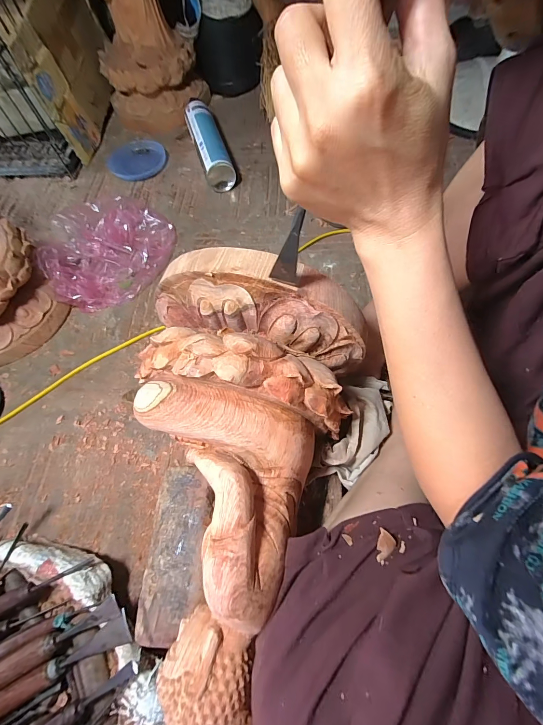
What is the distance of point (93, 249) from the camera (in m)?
0.616

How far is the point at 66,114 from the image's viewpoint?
2.295 feet

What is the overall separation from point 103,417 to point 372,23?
53.4 centimetres

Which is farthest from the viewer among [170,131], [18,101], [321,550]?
[170,131]

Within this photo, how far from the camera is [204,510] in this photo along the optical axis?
0.349 metres

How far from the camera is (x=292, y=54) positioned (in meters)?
0.136

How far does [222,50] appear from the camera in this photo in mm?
769

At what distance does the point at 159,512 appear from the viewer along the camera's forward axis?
35.2 cm

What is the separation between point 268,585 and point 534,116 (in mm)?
417

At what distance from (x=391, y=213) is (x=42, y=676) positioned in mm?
517

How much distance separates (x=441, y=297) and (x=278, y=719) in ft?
0.891

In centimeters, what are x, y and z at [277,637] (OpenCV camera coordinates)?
(0.4, 20.1, 22.9)

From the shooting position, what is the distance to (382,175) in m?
0.152

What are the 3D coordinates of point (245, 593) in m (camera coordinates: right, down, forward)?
(-0.019, 0.170, 0.230)

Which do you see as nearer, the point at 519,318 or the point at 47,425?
the point at 519,318

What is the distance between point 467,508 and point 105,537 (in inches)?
17.64

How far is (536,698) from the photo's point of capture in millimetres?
166

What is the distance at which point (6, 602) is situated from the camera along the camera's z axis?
339 mm

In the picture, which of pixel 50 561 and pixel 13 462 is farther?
pixel 13 462

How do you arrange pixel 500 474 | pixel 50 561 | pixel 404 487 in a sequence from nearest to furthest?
pixel 500 474 → pixel 404 487 → pixel 50 561

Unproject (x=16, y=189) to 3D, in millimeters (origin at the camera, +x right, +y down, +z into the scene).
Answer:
(-621, -419, 761)

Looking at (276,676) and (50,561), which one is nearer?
(276,676)

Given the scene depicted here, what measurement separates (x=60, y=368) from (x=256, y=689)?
52.9 centimetres
